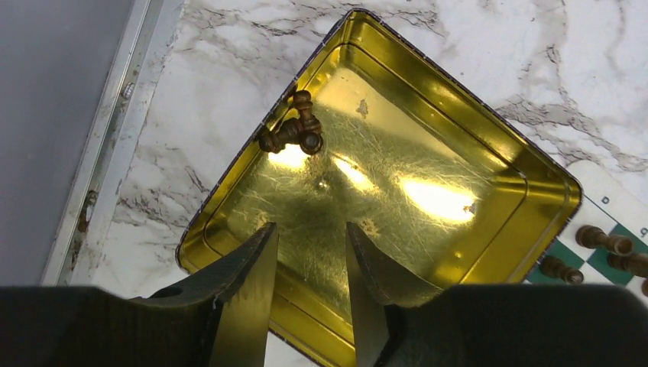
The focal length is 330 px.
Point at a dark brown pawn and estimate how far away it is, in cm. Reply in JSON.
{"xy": [592, 238], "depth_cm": 23.0}
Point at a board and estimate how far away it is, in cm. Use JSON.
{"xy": [613, 210], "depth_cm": 23.9}
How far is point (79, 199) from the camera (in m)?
0.248
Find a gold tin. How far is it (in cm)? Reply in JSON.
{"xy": [426, 171], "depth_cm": 23.0}
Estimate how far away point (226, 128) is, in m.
0.227
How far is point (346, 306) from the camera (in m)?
0.235
